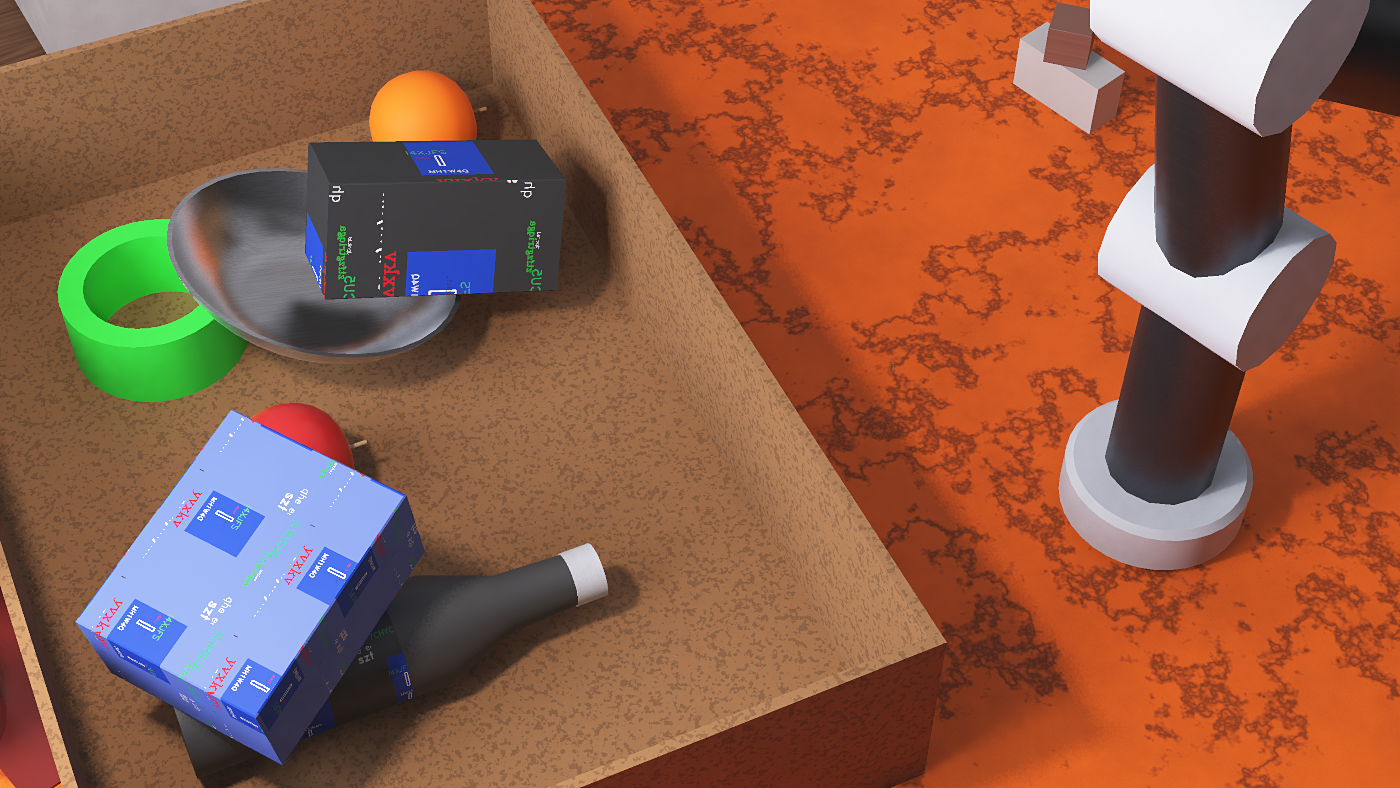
i need the depth for the box at pixel <254, 585>
[A] 3 ft
[B] 6 ft
[A]
i need the depth for the bowl at pixel <275, 279>
[A] 4 ft
[B] 7 ft
[A]
i need the depth for the cube at pixel <1069, 37>
[A] 7 ft
[B] 3 ft
[C] 5 ft
[D] 12 ft
[C]
i need the depth for the block at pixel <1069, 85>
[A] 9 ft
[B] 5 ft
[B]
i need the depth for the surface at <513, 667>
[A] 4 ft
[B] 2 ft
[A]
i need the depth for the surface at <166, 86>
[A] 7 ft
[B] 4 ft
[C] 16 ft
[D] 10 ft
[B]
Along the viewing direction, how far away is the surface at <536, 775>?
[A] 7 ft
[B] 4 ft
[C] 15 ft
[D] 2 ft
[B]
the surface at <425, 567> further than 1.8 ft from cam
[A] No
[B] Yes
[B]
